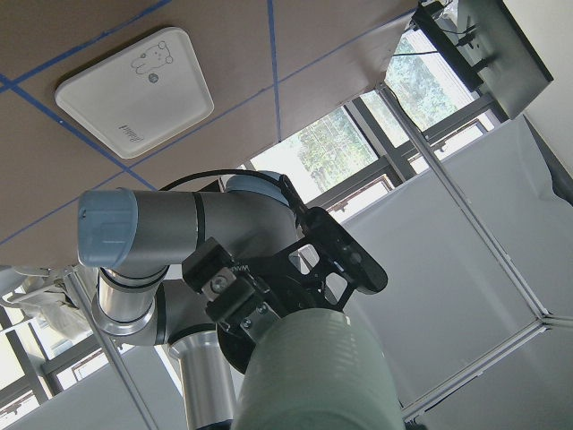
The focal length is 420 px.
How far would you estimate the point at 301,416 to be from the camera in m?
0.171

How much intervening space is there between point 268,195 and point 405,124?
103.8cm

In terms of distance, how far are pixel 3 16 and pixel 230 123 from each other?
59.6 cm

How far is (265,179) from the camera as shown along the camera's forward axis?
1.474 ft

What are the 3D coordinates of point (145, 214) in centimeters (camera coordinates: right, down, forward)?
(-13.2, -0.2, 38.9)

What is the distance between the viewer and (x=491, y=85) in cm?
117.0

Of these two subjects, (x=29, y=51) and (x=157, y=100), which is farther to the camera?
(x=157, y=100)

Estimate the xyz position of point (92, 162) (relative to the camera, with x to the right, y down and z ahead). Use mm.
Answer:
(-394, -110, 844)

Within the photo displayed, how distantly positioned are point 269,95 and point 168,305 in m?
0.589

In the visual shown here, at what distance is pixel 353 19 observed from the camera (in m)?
0.903

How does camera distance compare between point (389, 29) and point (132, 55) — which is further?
point (389, 29)

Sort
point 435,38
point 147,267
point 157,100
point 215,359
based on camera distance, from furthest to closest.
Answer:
point 435,38 > point 157,100 > point 215,359 > point 147,267

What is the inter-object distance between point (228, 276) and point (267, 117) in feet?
2.998

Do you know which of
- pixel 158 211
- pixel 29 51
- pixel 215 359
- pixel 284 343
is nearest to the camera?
pixel 284 343

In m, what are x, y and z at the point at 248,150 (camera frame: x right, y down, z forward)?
(-0.117, -0.202, 1.273)

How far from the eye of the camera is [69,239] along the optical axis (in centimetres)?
113.3

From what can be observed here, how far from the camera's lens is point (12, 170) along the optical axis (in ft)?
2.371

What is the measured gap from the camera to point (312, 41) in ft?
2.939

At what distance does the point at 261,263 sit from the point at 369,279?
3.49 inches

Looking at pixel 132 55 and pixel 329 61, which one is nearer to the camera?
pixel 132 55

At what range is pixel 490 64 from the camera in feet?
3.599

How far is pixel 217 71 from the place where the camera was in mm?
799

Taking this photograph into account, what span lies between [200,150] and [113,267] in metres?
0.714
